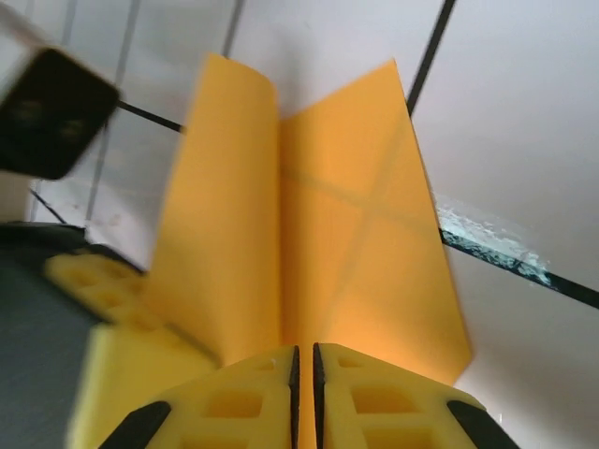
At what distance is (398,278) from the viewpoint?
0.122 metres

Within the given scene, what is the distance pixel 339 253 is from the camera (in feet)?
0.443

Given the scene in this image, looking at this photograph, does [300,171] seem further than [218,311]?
Yes

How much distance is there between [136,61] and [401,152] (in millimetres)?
186

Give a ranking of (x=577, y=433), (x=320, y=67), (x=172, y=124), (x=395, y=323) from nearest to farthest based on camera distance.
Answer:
1. (x=577, y=433)
2. (x=395, y=323)
3. (x=320, y=67)
4. (x=172, y=124)

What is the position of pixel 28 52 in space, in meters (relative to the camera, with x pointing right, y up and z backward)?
(-0.076, 0.049, -0.103)

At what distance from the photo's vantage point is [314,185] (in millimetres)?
143

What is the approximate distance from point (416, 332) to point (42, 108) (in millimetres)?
136

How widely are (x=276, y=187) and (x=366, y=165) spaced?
1.62 inches

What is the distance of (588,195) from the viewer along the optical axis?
0.303ft

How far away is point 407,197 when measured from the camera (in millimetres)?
120

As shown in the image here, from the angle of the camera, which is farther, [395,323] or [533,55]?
[395,323]

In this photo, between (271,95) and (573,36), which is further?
(271,95)

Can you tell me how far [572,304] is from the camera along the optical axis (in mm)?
94

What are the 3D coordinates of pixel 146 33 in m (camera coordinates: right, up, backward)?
(-0.091, 0.117, -0.219)

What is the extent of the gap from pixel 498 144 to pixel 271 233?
0.077 metres

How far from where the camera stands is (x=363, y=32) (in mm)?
132

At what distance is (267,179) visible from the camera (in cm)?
13.3

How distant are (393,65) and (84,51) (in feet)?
0.818

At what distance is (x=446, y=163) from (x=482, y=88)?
0.92 inches

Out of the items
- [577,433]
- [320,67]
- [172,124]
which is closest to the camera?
[577,433]

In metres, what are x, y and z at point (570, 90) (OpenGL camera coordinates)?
(0.071, 0.036, -0.095)

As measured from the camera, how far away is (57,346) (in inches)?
3.81
